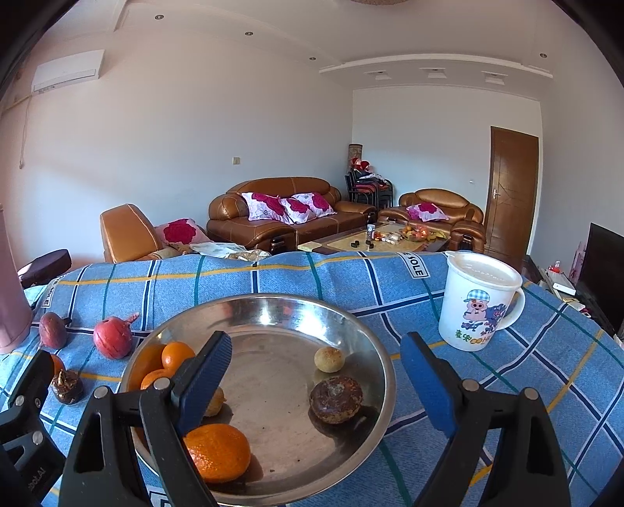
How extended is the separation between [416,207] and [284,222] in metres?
2.013

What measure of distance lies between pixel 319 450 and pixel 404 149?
442.6cm

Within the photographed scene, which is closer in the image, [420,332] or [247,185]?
[420,332]

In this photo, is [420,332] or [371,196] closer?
[420,332]

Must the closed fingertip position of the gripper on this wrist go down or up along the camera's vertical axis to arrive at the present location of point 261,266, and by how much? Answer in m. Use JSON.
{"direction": "up", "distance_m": 0.039}

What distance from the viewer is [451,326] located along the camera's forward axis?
24.2 centimetres

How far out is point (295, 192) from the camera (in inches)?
118.22

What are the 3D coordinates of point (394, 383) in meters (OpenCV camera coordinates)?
(0.060, 0.086, 0.157)

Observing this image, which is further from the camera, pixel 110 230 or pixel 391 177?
pixel 391 177

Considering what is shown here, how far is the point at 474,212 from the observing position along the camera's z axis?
289.5 cm

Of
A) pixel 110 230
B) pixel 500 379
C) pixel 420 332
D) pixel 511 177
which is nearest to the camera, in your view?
pixel 500 379

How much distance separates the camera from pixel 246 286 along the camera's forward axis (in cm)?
29.0

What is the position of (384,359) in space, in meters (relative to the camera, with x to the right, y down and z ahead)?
(0.057, 0.075, 0.181)

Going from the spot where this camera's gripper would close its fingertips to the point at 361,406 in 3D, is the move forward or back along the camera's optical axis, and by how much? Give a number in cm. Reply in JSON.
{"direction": "forward", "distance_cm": 4.2}

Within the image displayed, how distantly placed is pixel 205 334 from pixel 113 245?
3.576 ft

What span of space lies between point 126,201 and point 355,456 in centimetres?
254.2

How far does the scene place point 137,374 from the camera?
15.4 centimetres

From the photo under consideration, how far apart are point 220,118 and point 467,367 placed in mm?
2984

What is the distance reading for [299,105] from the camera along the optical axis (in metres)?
2.999

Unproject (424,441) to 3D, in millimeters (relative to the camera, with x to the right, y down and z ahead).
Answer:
(83, 132, 133)

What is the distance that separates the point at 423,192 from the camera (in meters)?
3.382

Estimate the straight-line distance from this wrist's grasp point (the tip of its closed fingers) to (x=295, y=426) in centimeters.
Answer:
9.5

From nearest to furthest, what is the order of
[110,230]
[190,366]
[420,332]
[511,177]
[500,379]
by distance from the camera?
1. [190,366]
2. [500,379]
3. [420,332]
4. [110,230]
5. [511,177]

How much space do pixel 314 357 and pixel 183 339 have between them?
0.143 meters

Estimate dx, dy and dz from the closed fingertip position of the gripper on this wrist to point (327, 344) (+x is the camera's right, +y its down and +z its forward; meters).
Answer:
(0.013, 0.044, 0.119)

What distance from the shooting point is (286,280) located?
0.299 metres

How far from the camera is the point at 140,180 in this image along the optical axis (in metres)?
1.764
